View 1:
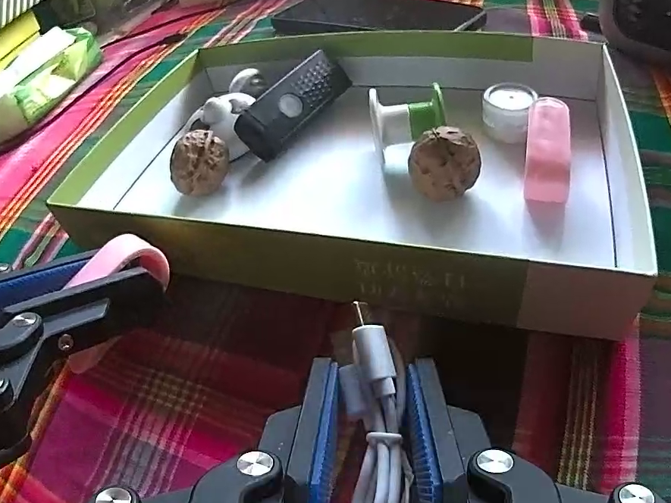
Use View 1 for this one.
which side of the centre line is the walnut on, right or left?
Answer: Right.
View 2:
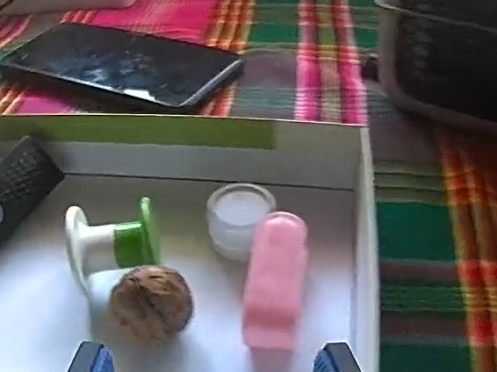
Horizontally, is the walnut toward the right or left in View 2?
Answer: Left.
